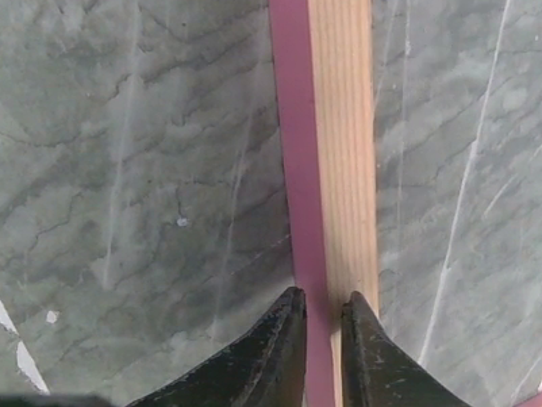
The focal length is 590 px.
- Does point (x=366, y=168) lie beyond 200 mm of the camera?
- No
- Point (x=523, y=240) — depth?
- 201 mm
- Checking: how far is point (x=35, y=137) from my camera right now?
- 126 mm
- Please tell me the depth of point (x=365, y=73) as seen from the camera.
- 142 mm
